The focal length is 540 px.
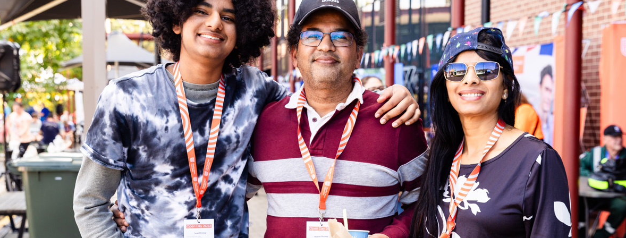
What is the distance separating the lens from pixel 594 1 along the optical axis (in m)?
3.69

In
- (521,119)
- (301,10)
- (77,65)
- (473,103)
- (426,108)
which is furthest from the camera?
(77,65)

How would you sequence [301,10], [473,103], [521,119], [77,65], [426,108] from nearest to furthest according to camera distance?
[473,103], [301,10], [521,119], [426,108], [77,65]

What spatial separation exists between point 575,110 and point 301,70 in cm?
230

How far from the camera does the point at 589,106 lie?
296 inches

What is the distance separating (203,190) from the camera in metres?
2.21

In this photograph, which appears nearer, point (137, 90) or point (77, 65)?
point (137, 90)

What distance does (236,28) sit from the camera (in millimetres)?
2421

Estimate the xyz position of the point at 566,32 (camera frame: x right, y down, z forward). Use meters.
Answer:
(1.74, -0.59, 3.72)

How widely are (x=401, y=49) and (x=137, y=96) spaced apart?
15.4 ft

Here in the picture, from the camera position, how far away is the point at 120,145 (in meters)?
2.13

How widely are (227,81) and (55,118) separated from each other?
2273 centimetres

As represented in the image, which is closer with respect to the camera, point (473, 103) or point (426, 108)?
point (473, 103)

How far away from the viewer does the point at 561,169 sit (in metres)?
1.76

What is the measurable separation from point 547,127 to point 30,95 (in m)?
25.6

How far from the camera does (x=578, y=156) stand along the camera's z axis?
3786 mm

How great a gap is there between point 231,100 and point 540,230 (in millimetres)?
1322

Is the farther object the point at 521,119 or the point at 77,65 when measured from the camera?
the point at 77,65

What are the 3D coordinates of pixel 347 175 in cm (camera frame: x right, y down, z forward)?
(14, 23, 220)

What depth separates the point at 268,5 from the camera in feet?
8.98

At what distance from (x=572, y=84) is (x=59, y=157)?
385 cm

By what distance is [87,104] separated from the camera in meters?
3.58

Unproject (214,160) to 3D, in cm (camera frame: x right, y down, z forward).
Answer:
(-41, 17, 227)
